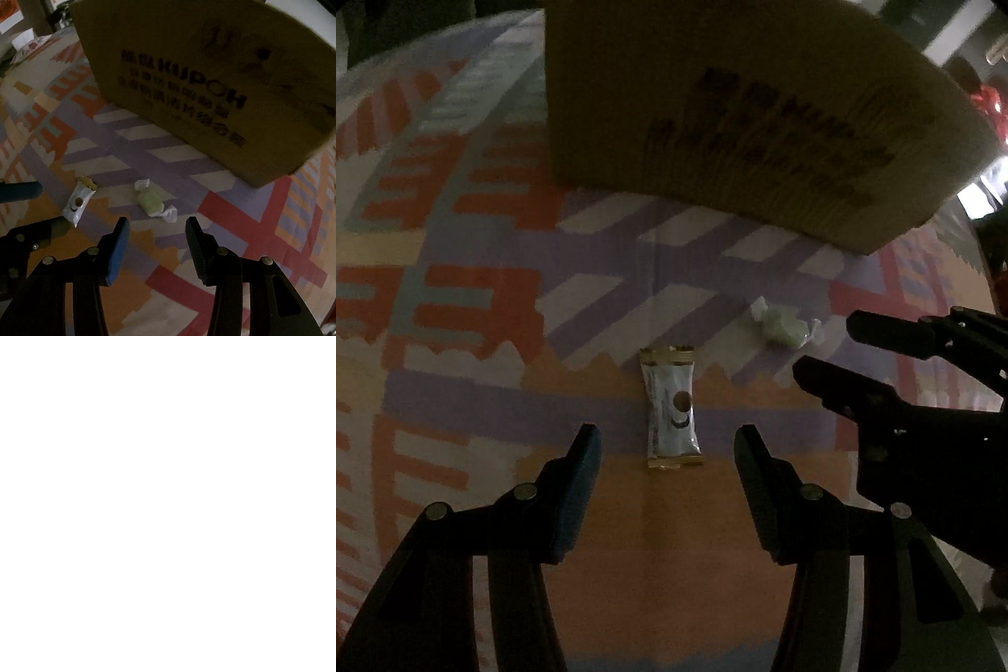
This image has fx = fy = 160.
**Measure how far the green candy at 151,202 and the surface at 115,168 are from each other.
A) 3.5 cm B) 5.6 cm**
B) 5.6 cm

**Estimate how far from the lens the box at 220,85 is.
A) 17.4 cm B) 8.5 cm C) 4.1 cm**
B) 8.5 cm

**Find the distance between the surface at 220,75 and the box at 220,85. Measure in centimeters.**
0.7 cm

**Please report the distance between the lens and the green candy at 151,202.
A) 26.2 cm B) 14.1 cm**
B) 14.1 cm

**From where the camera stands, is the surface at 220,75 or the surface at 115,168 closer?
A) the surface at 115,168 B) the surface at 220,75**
B) the surface at 220,75

